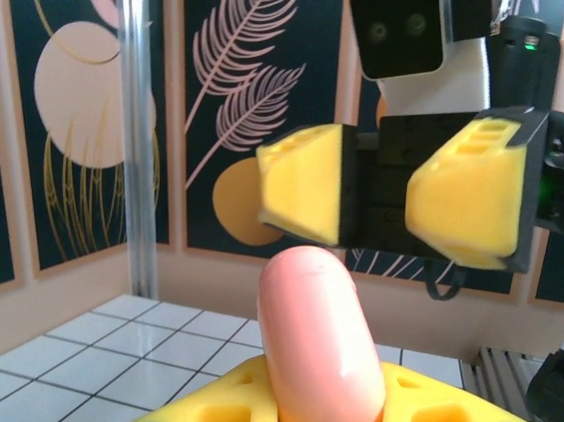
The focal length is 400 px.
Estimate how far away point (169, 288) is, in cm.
89.7
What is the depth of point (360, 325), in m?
0.074
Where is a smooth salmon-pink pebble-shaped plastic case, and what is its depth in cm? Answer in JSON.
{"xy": [318, 350], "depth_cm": 6.7}
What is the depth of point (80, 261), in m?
0.734
